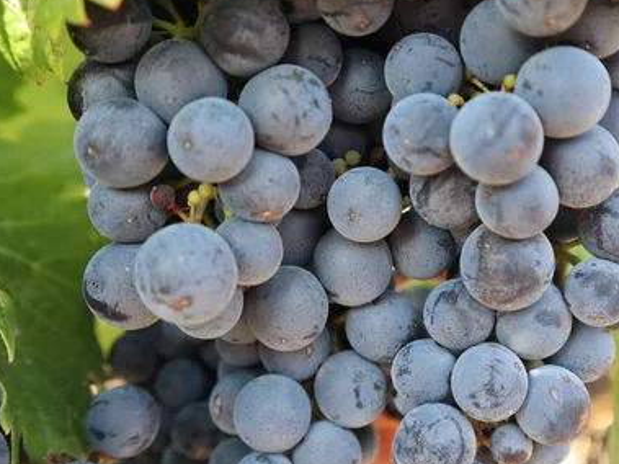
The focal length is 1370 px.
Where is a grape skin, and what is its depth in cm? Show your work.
Pixel: (185, 273)
Endpoints: (136, 260), (234, 290)
Size in pixels = √((234 - 136)² + (290 - 260)²) = 102 px
Real size ≈ 1.4 cm
Depth = focal length × real size / size in pixels = 1370 × 1.4 / 102 = 18.8 cm
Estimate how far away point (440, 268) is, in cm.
21.3
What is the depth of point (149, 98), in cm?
19.8
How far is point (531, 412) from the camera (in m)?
0.208
